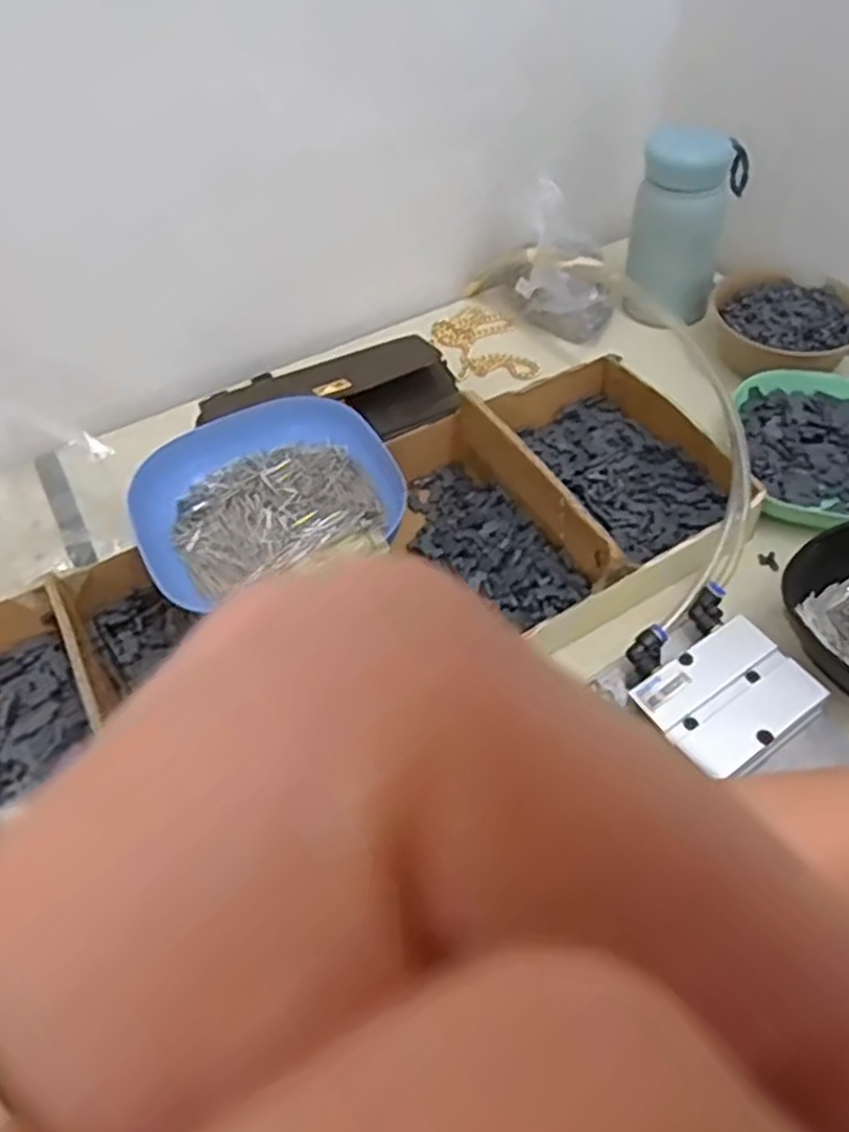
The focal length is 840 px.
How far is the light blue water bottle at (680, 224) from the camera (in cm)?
66.2
